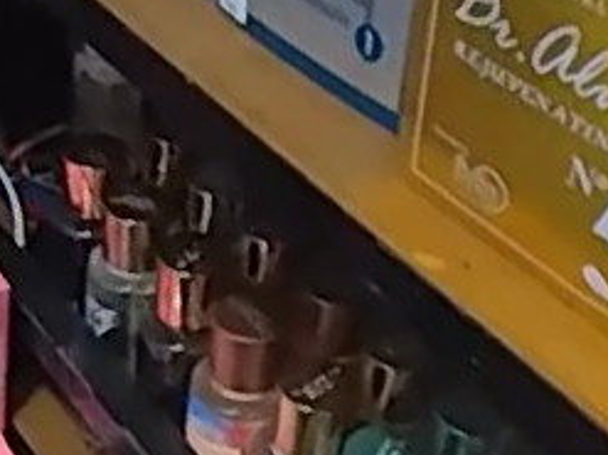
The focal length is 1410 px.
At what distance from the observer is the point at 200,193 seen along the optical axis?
792 millimetres

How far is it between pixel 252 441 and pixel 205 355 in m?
0.051

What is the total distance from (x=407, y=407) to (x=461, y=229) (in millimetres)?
251

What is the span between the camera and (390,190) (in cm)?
50.1

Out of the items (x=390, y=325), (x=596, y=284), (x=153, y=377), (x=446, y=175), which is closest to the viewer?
(x=596, y=284)

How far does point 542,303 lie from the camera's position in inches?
18.26

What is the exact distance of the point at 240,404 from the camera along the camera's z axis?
0.704m

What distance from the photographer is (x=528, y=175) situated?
0.459 metres

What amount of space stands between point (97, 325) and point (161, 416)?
3.61 inches

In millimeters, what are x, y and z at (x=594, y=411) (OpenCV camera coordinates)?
(85, 54, 426)

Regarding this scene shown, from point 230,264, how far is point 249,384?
11.4 cm

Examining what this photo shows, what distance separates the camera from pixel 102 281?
2.579 feet

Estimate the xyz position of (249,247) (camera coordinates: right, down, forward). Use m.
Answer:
(-0.030, 0.011, 0.784)

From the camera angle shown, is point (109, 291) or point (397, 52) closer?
point (397, 52)

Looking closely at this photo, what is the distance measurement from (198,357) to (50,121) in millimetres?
363

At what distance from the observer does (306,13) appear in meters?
0.572

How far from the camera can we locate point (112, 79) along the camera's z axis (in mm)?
999

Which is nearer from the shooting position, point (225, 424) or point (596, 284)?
point (596, 284)

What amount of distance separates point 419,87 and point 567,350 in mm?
106

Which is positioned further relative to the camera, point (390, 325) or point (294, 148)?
point (390, 325)

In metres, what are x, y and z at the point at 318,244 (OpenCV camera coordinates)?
(0.008, 0.009, 0.752)

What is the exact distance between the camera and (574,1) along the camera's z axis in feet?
1.359

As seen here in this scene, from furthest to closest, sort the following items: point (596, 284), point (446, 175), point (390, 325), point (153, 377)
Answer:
point (153, 377)
point (390, 325)
point (446, 175)
point (596, 284)
